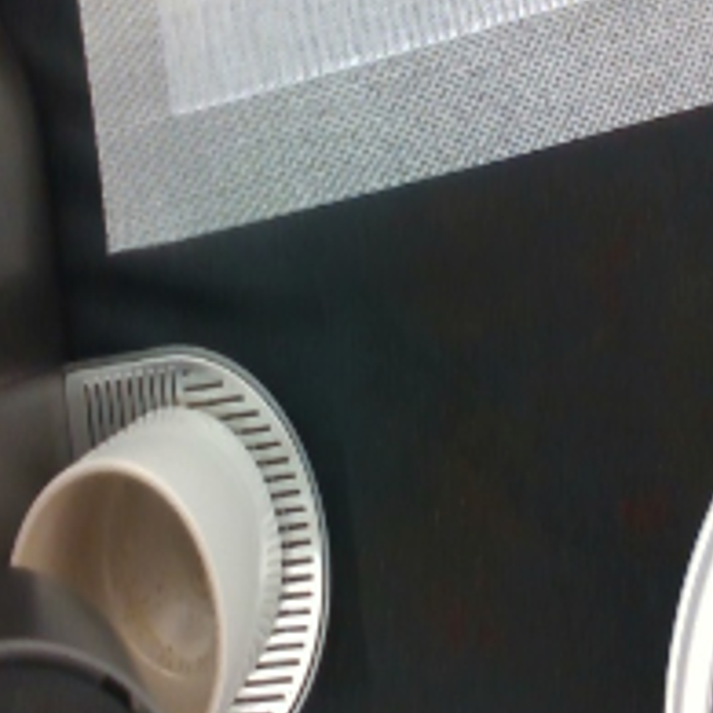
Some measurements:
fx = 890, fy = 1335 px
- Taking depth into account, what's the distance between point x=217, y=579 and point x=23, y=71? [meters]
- 0.22 m
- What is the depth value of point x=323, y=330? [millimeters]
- 458 mm
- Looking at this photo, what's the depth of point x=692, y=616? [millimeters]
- 427 mm
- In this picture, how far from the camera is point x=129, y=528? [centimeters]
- 45 cm
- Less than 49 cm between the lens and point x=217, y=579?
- yes
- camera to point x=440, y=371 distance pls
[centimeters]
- 45 cm
